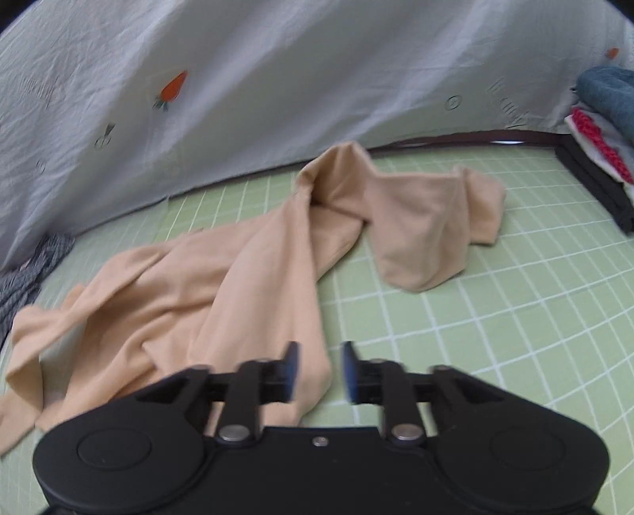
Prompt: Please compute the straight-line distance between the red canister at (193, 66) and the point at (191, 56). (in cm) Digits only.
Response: not in this picture

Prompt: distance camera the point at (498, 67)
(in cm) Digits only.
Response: 30.2

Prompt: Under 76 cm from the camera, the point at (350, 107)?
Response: yes

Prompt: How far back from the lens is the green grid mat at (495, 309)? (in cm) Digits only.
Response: 22.9

